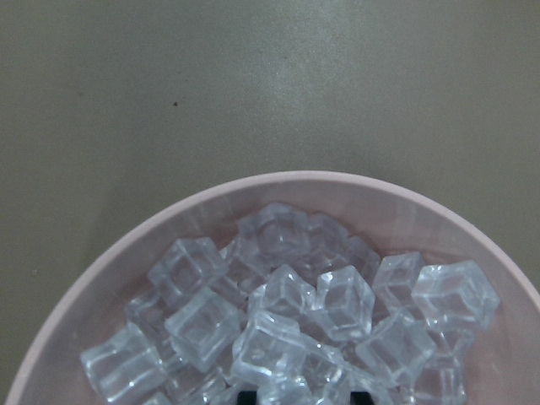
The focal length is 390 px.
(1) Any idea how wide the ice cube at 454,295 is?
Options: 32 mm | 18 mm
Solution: 32 mm
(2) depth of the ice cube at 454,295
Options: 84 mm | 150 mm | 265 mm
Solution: 150 mm
